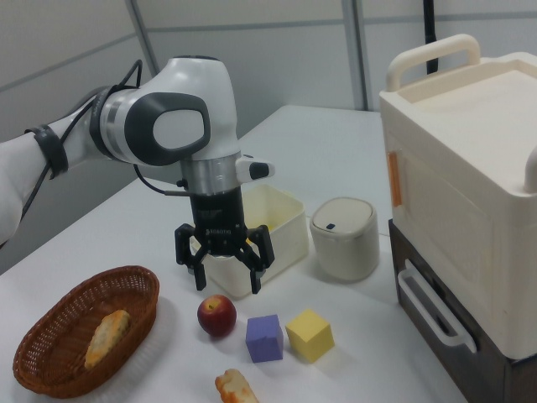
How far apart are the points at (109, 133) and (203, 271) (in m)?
0.276
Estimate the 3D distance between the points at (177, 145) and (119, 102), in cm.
8.9
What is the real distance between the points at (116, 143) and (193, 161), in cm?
10.6
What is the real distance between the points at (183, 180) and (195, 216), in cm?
5.4
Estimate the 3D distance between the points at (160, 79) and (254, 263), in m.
0.290
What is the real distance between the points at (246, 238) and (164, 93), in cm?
24.1
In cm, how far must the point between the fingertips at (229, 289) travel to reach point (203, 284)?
4.4
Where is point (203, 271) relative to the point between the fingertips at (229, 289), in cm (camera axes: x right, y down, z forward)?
-4.2, -2.5, 1.3
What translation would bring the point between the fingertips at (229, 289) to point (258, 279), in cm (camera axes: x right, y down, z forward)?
4.5, -2.0, -3.1
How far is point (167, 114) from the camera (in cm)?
59.9
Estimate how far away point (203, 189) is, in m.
0.690
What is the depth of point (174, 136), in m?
0.611
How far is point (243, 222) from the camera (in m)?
0.740
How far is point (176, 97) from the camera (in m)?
0.617
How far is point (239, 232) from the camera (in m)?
0.733
